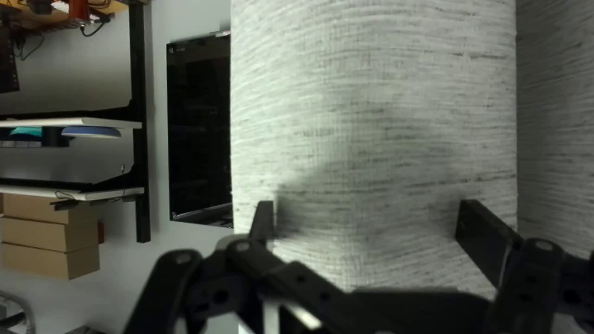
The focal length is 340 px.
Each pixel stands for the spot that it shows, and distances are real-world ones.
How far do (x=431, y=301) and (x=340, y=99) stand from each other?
9.1 cm

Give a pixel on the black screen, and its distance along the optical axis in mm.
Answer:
[199, 130], 1855 mm

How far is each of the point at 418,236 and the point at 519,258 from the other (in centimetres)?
5.6

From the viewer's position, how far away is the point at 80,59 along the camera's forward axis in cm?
211.5

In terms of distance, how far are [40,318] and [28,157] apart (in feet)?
3.27

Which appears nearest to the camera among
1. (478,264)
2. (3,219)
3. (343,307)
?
(343,307)

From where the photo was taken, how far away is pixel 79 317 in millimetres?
2019

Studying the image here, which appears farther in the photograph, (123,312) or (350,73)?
(123,312)

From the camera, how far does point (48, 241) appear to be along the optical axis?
1.74 metres

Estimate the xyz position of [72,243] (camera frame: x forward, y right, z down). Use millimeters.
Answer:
(1746, -1157, 391)

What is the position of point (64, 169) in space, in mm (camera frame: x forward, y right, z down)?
(2005, -1376, 12)

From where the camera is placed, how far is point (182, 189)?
73.87 inches

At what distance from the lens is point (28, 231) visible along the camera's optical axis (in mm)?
1771

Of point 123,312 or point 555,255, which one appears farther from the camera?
point 123,312

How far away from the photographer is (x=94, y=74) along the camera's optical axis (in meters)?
2.08

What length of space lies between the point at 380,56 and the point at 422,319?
0.11 meters

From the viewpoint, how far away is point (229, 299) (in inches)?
4.55

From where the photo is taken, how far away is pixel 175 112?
1885mm
